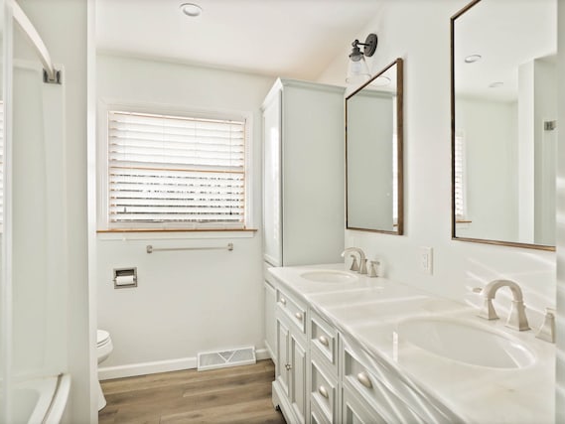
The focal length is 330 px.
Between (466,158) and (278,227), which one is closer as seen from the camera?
(466,158)

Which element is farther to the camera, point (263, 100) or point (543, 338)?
point (263, 100)

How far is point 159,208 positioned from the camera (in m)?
2.64

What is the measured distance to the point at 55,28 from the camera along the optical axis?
1.35m

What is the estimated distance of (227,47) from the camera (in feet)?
7.76

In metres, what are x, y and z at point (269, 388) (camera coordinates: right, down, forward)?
(-0.09, 1.25, 2.32)

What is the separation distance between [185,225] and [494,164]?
221cm

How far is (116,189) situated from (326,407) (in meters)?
2.15

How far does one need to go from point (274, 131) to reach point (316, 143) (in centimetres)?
33

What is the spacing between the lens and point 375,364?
938 millimetres

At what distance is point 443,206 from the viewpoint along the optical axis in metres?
1.44

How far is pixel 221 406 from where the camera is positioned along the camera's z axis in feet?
6.93

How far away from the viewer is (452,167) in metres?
1.36

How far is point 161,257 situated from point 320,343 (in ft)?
5.48

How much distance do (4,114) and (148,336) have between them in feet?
6.82

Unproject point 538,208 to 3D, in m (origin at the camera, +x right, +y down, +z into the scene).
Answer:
(0.85, -0.01, 1.04)

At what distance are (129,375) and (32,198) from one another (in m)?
1.79

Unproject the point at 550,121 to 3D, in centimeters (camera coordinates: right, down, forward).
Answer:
(85, -29, 100)

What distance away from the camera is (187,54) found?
2483 millimetres

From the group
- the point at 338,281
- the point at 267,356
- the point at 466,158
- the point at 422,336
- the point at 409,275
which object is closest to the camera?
the point at 422,336

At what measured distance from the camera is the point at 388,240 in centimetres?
185

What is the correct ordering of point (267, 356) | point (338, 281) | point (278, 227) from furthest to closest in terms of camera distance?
point (267, 356) → point (278, 227) → point (338, 281)

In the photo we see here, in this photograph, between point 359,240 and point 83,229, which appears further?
point 359,240
